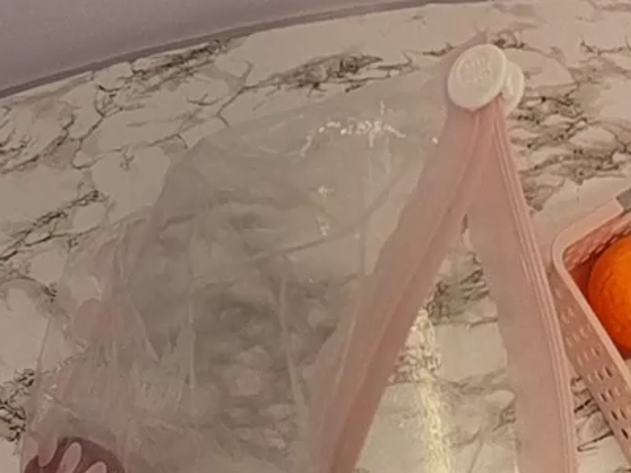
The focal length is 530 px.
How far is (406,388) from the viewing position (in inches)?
13.91

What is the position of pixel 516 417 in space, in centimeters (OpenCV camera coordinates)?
(13.8, 12.5, 33.5)

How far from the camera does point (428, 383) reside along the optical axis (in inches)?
13.87

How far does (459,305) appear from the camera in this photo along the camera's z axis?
373 mm

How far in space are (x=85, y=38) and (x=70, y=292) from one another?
11.06 inches

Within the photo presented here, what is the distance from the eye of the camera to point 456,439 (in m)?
0.334

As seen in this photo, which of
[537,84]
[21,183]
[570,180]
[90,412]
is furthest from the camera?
[21,183]

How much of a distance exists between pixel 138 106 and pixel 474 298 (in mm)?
354

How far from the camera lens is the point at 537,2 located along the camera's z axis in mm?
484

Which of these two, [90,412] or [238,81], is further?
[238,81]

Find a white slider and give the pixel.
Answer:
(481, 79)

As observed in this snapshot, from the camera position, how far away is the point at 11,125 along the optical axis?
1.666 ft

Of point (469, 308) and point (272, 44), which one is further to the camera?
point (272, 44)

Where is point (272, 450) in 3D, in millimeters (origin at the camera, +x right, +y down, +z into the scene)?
(-30, 146, 344)

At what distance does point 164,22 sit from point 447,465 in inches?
19.18

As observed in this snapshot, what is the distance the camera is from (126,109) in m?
0.488

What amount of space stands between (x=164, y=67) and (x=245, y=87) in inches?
3.78

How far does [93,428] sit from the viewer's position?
0.355 metres
